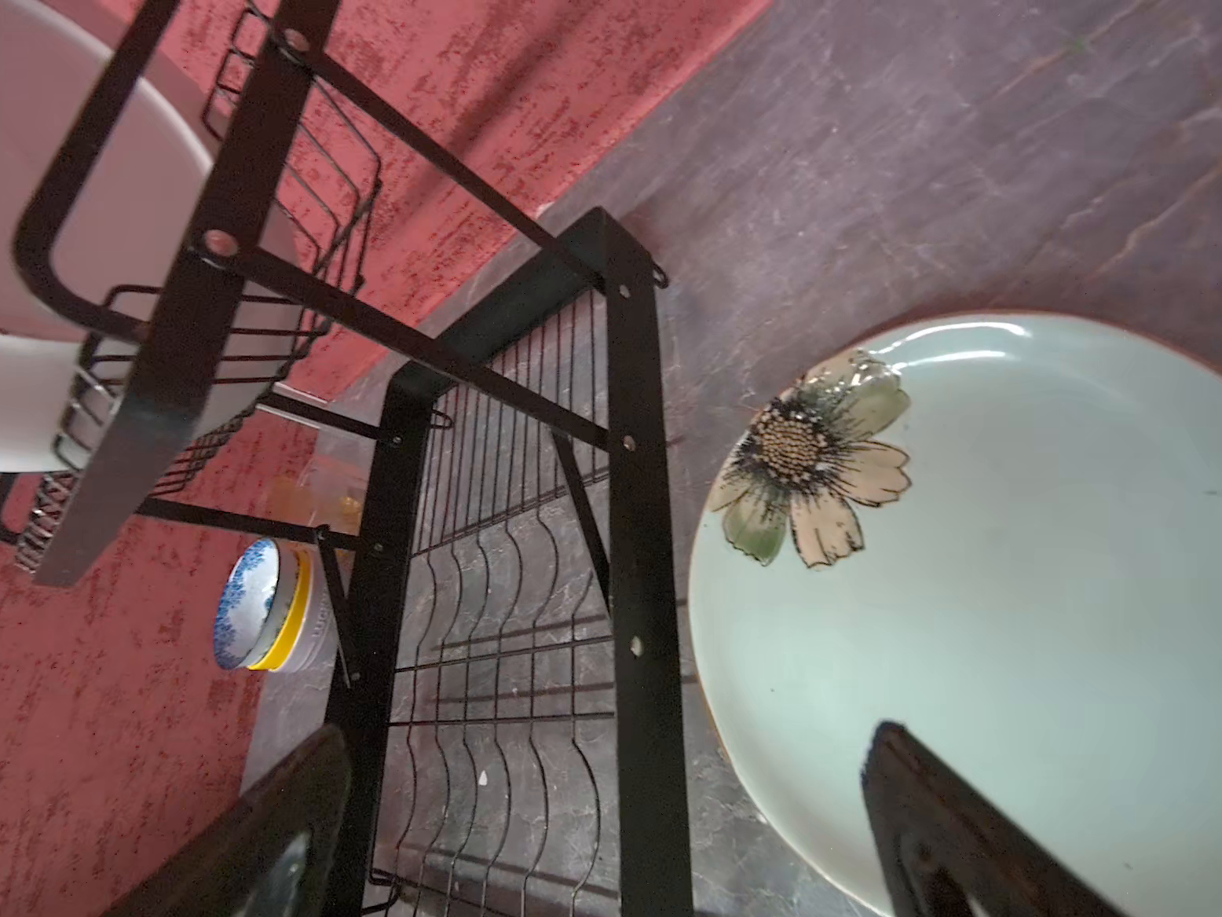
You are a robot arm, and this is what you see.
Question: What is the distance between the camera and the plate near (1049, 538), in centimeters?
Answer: 18.6

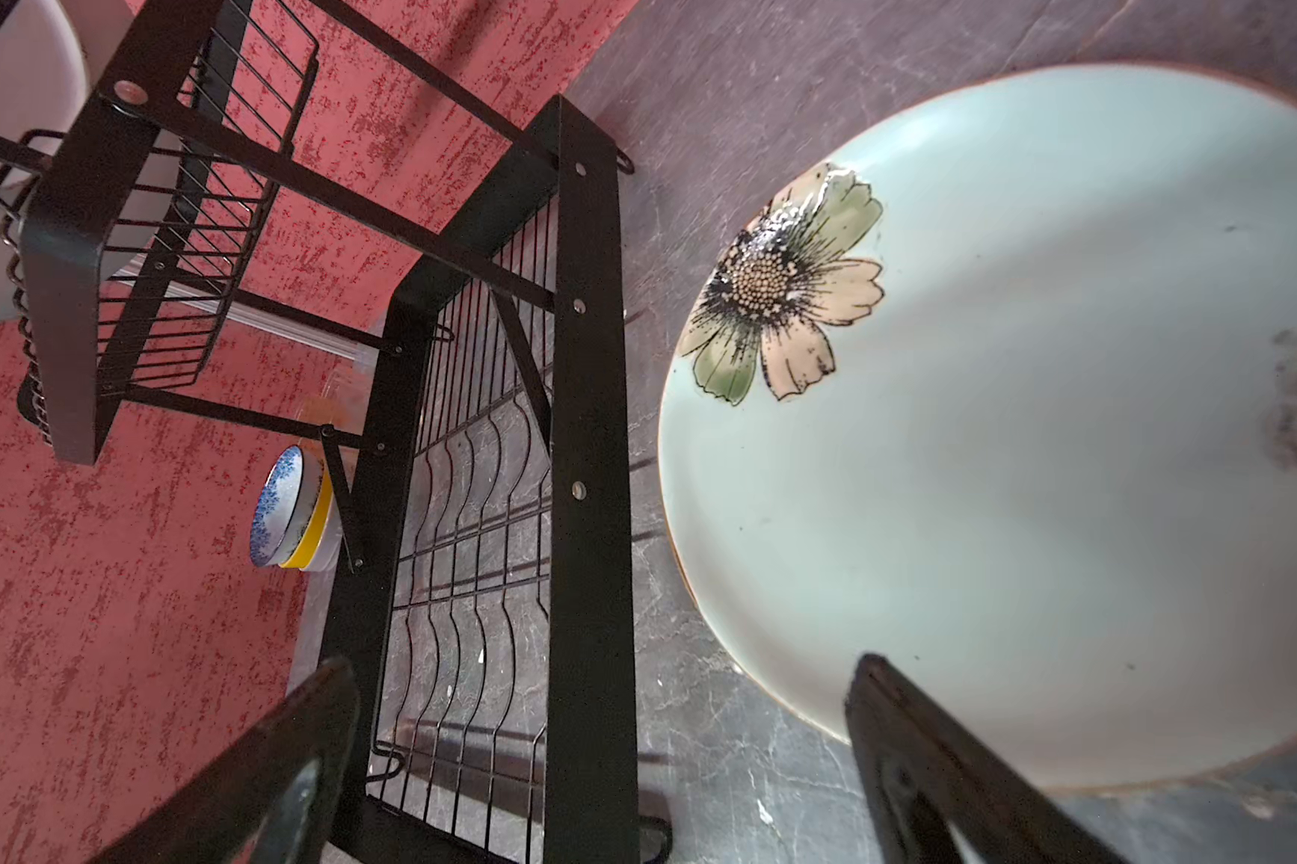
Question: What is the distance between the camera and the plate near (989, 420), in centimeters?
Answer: 15.9

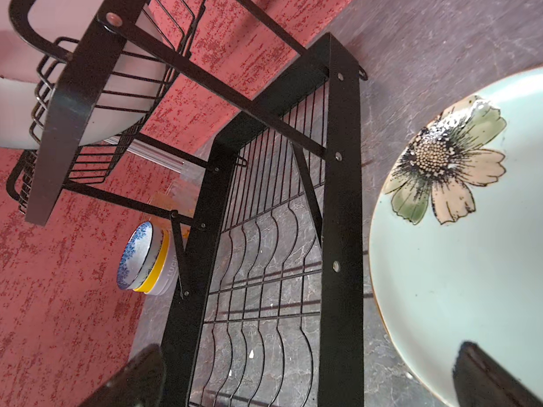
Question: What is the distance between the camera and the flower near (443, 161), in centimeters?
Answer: 23.1

